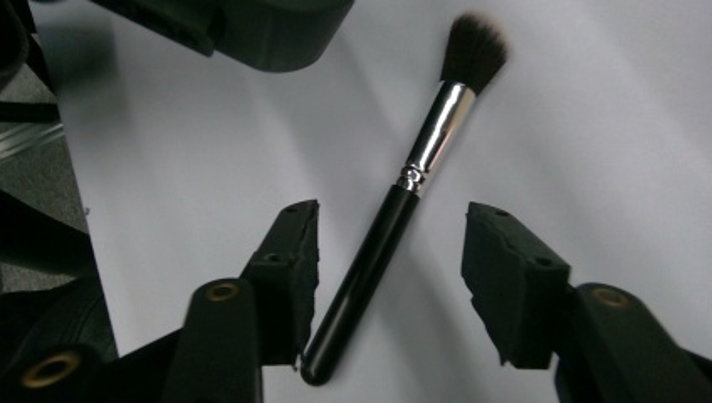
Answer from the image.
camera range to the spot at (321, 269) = 14 centimetres
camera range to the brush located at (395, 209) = 14 centimetres
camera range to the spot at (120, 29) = 19 centimetres
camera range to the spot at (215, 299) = 6 centimetres
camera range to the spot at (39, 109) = 96 centimetres
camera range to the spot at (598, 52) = 15 centimetres
